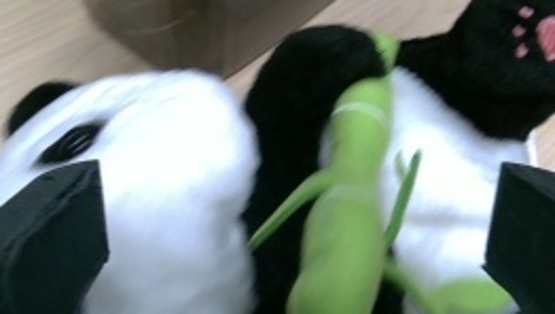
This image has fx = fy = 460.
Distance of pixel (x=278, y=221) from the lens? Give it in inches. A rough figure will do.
Depth: 5in.
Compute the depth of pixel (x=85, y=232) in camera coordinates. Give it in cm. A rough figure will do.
That's 8cm.
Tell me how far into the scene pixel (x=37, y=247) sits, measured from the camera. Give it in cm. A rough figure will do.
Around 7cm.
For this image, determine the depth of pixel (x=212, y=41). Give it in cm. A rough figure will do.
Roughly 26cm from the viewpoint.
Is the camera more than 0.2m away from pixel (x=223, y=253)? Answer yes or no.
No
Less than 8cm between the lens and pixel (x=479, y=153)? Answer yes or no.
No
